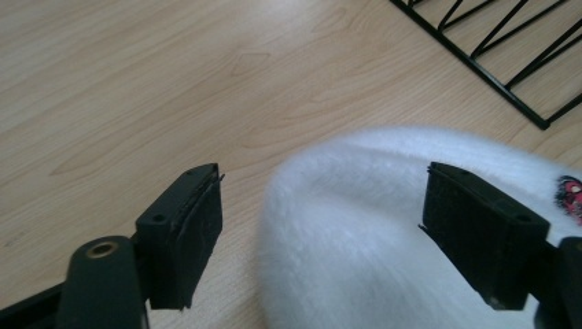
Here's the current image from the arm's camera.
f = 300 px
- Between the spot at pixel (438, 59) and the white crown at (356, 261), what's closest to the camera?
[A] the spot at pixel (438, 59) [B] the white crown at (356, 261)
- B
- Tell me how far into the scene the spot at pixel (111, 81) sits, measured from the camera.
[A] 357 mm [B] 202 mm [C] 64 mm [D] 114 mm
- B
- How far back from the lens is the spot at pixel (84, 133)?
[A] 116 mm [B] 72 mm [C] 295 mm [D] 185 mm
- D
- What's the range from the camera to the spot at pixel (330, 129)?
[A] 98 mm [B] 186 mm [C] 51 mm [D] 27 mm
- B
- Please tell me the depth of the spot at pixel (389, 155) as seen from the camera.
[A] 179 mm [B] 119 mm
- A
- If I'm looking through this camera, how far away is the spot at pixel (37, 136)?
[A] 114 mm [B] 184 mm
- B
- Please compute the straight-line distance between the spot at pixel (37, 136) and the white crown at (356, 261).
[A] 379 mm [B] 205 mm
- B
